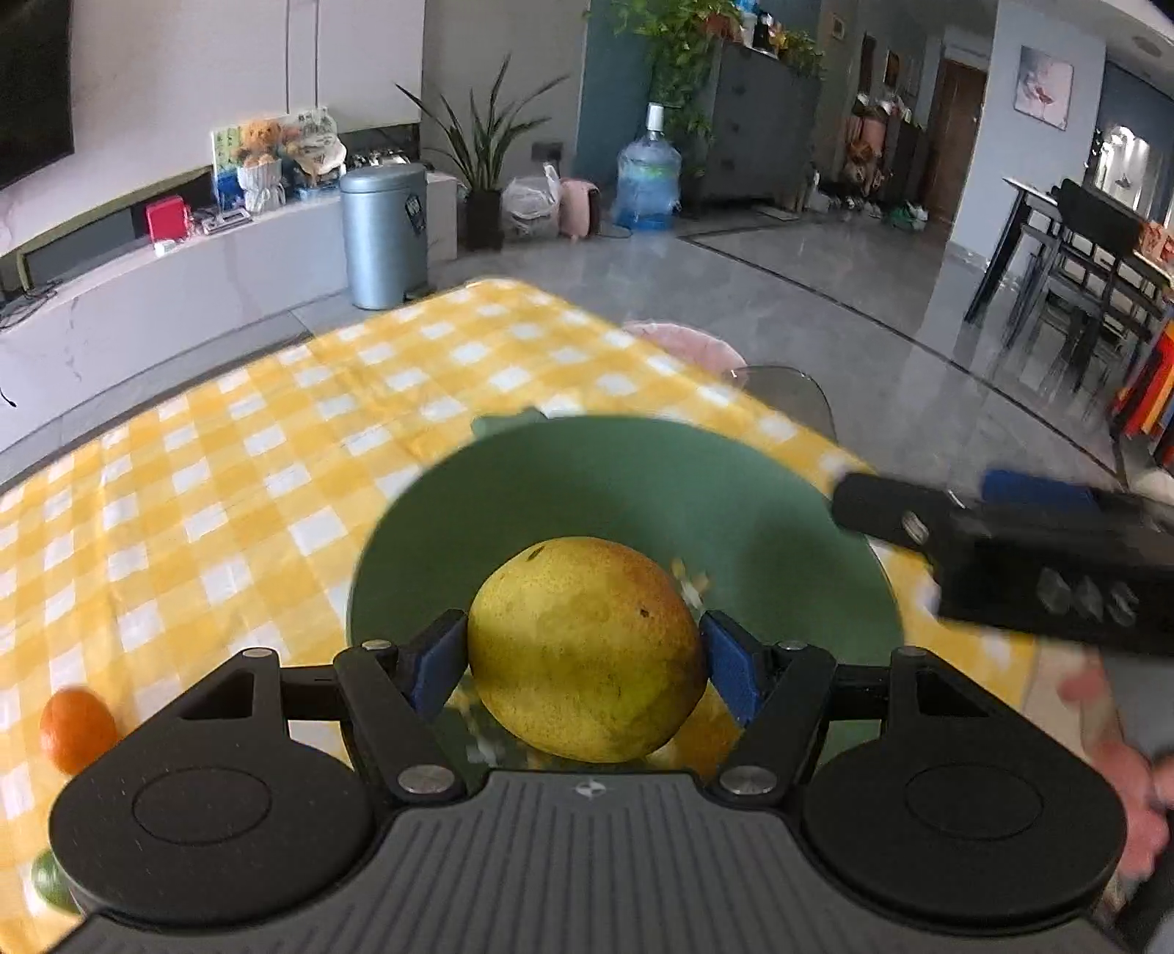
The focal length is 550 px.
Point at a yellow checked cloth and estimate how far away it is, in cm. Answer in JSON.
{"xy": [221, 470], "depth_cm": 31.1}
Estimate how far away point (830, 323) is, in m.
1.628
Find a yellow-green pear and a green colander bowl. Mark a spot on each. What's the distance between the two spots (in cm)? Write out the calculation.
Yellow-green pear: at (584, 650), depth ≈ 11.6 cm
Green colander bowl: at (610, 478), depth ≈ 26.2 cm
Offset in the image plane ≈ 4.2 cm
Depth offset = 26.2 - 11.6 = 14.6 cm
Distance = √(offset in the image plane² + depth offset²) = √(4.2² + 14.6²) = 15.2 cm
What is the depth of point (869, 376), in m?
1.384
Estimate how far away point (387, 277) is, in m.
1.359
